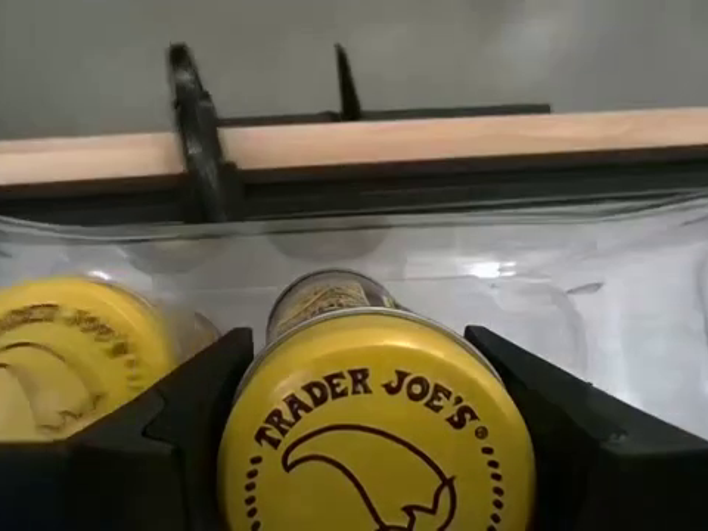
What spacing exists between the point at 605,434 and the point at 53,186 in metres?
0.209

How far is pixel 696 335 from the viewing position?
22.9 centimetres

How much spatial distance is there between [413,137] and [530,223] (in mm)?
67

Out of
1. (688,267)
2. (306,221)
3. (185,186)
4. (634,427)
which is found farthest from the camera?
(688,267)

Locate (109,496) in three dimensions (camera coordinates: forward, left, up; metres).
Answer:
(0.041, 0.022, -0.021)

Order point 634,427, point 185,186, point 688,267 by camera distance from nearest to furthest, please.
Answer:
point 634,427 < point 185,186 < point 688,267

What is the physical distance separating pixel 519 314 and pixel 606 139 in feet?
0.283

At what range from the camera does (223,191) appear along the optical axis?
0.182 metres

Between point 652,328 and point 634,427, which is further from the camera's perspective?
point 652,328

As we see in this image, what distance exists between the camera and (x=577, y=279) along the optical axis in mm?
225

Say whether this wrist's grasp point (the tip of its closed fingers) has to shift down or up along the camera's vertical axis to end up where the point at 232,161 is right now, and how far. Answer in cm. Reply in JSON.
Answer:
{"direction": "up", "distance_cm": 6.3}

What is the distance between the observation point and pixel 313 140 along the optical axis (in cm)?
20.7

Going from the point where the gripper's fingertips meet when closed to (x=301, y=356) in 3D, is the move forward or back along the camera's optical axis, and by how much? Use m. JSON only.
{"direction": "back", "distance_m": 0.034}

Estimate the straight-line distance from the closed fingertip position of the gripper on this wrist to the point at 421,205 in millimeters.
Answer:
118

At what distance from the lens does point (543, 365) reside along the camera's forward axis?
89 millimetres

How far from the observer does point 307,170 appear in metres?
0.202

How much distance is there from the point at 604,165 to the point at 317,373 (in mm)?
200

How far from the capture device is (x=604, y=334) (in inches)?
8.79

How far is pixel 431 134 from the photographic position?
216mm

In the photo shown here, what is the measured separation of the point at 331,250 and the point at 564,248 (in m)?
0.107

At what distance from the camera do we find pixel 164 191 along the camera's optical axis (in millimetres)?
195

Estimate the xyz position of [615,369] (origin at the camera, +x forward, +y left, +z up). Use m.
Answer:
(0.222, -0.116, -0.047)

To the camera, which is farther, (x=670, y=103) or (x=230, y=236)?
(x=670, y=103)

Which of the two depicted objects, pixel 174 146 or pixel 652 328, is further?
pixel 652 328

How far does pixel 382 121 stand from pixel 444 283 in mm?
79

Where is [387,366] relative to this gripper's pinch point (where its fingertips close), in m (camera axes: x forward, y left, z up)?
(-0.035, -0.004, 0.004)

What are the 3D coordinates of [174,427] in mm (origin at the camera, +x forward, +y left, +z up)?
(60, 23, -21)
